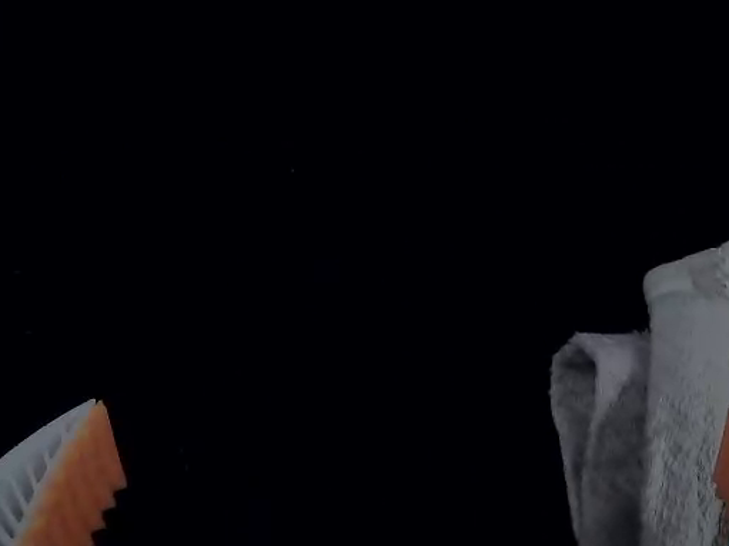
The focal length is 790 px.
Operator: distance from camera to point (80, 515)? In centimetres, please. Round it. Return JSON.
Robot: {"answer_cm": 11}
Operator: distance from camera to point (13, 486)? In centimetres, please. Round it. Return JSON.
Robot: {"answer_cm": 10}
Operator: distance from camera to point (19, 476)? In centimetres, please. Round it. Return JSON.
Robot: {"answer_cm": 10}
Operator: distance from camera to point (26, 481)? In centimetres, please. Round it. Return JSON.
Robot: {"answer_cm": 10}
